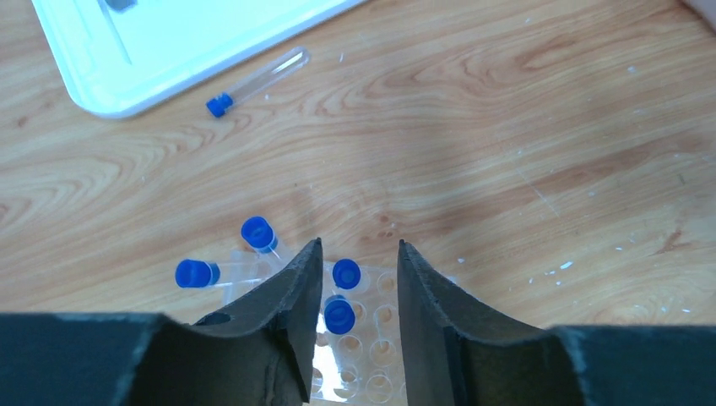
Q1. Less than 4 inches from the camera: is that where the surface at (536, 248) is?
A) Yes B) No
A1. B

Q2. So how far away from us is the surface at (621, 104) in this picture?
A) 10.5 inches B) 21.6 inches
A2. A

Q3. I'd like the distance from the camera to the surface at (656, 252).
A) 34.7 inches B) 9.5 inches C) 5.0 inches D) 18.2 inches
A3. B

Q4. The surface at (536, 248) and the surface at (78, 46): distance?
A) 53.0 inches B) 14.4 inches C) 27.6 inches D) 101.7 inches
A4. B

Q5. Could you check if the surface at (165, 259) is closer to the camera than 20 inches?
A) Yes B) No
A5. A

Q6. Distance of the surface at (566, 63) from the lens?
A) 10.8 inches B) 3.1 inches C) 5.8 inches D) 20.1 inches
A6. A

